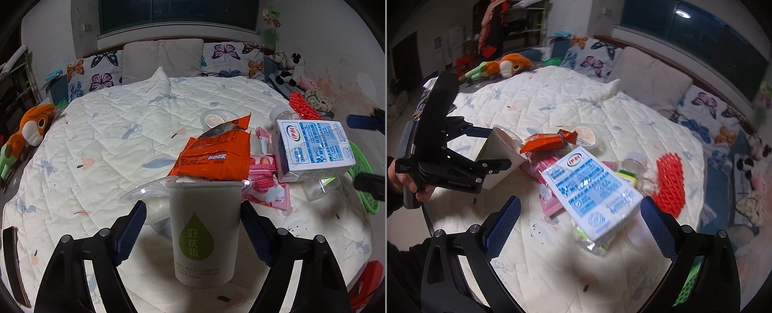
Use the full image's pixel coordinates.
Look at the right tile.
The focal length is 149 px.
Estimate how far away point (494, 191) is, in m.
0.217
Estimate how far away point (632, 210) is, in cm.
12.0
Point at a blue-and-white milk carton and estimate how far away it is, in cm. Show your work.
Pixel: (591, 190)
Opposite edges: (567, 211), (619, 176)
Span in the image = √((619 - 567)² + (211 - 176)²) = 63 px
Actual span ≈ 6.2 cm
Depth = focal length · actual span / span in the image = 149 · 6.2 / 63 = 14.7 cm
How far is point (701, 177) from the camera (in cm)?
29.9
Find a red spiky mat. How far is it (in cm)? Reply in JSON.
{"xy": [671, 180], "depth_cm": 18.9}
